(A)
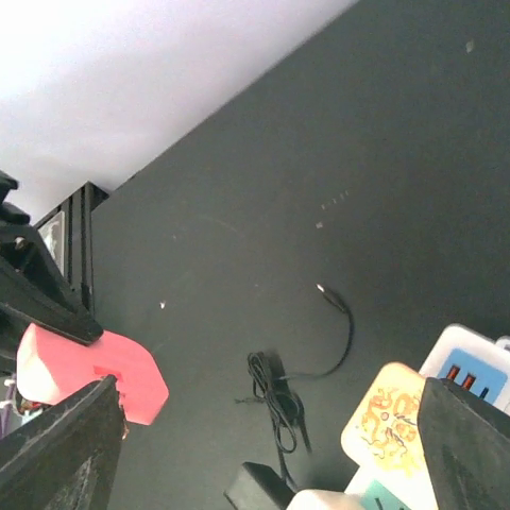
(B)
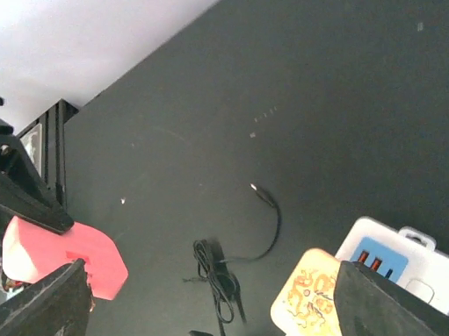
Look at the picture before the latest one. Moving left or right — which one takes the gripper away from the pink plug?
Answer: right
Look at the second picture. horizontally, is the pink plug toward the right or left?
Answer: left
